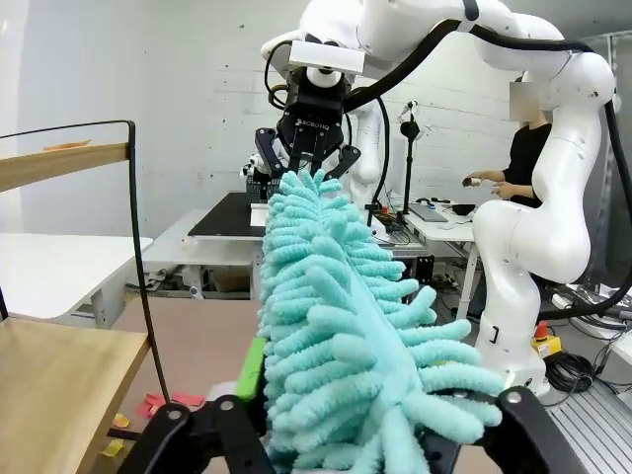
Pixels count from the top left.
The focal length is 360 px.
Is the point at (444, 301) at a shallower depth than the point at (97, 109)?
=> No.
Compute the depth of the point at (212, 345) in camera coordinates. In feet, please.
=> Approximately 2 ft.
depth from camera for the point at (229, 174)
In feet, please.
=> Approximately 10 ft.
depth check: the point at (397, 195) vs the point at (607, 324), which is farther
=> The point at (397, 195).
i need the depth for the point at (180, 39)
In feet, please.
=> Approximately 9 ft.
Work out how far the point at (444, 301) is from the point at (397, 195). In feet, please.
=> Approximately 3 ft.
